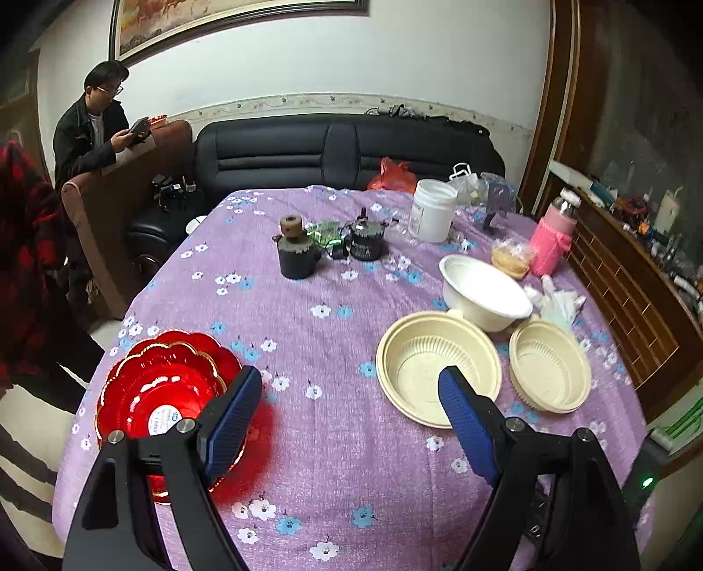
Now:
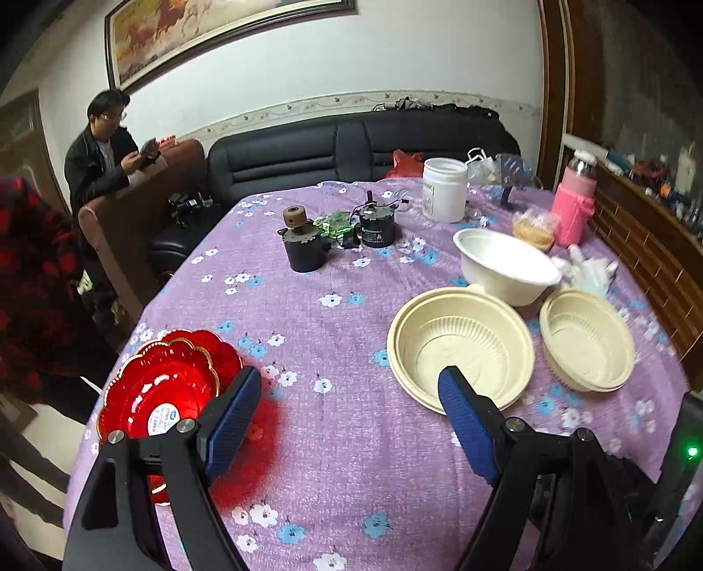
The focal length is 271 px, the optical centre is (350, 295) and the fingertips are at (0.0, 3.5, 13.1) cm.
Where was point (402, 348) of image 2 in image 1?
[388, 362]
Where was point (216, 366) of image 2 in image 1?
[219, 371]
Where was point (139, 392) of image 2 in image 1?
[138, 392]
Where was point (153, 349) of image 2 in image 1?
[151, 350]
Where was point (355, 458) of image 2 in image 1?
[344, 458]
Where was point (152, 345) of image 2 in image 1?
[150, 346]
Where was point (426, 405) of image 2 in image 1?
[406, 414]
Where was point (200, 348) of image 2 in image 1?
[203, 354]
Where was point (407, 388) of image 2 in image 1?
[391, 398]
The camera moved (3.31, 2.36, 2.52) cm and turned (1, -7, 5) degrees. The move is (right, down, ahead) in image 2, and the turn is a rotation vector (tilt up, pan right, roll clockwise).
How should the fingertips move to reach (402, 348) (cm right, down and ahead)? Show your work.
Match in image 1: (388, 362)
Lens distortion: small
Without the rotation = (388, 362) rotated by (-1, 7, -5) degrees = (429, 364)
Parallax in x = 429 - 402 = 27 px
Pixels from centre = 429 - 350 = 79 px
Depth = (focal length * move right - pixels from centre * move ahead) / parallax = (271 * 3.31 - 79 * 2.52) / 27 = (897.01 - 199.08) / 27 = 697.93 / 27 = 25.8 cm
Right of the camera ≈ 5.1 cm
Down from the camera ≈ 5.2 cm
Offset = (right, down, depth) - fingertips = (5.1, 5.2, 25.8) - (0.0, 3.5, 13.1) = (5.1, 1.7, 12.7) cm
Between the fingers? no
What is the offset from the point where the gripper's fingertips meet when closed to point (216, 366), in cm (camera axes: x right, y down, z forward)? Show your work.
Match in image 1: (219, 371)
Lens distortion: noticeable, but triangulation still works here
Without the rotation = (219, 371) rotated by (-1, 7, -5) degrees = (264, 382)
Parallax in x = 264 - 216 = 48 px
Pixels from centre = 264 - 350 = -86 px
Depth = (focal length * move right - pixels from centre * move ahead) / parallax = (271 * 3.31 - (-86) * 2.52) / 48 = (897.01 - (-216.72)) / 48 = 1113.73 / 48 = 23.2 cm
Right of the camera ≈ -13.0 cm
Down from the camera ≈ 6.8 cm
Offset = (right, down, depth) - fingertips = (-13.0, 6.8, 23.2) - (0.0, 3.5, 13.1) = (-13.0, 3.3, 10.1) cm
Between the fingers? no
